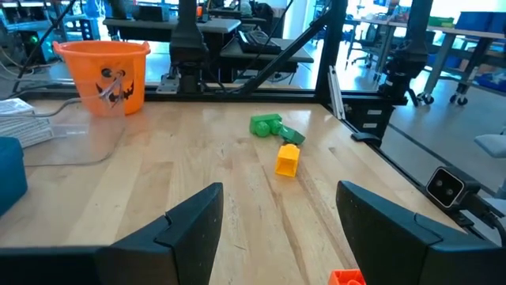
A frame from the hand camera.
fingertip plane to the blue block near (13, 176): 158 mm
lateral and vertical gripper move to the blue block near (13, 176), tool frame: left 283 mm; down 75 mm
